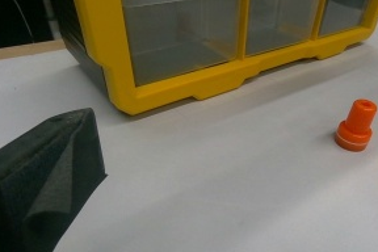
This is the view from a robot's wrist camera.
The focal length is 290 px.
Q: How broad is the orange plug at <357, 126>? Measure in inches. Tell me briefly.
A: Measured across, the orange plug at <357, 126> comes to 0.8 in.
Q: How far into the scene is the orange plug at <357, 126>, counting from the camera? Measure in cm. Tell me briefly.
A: Looking through the camera, the orange plug at <357, 126> is about 21.8 cm away.
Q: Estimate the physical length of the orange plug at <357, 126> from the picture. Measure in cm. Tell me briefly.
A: The longest measurement of the orange plug at <357, 126> is around 4.1 cm.
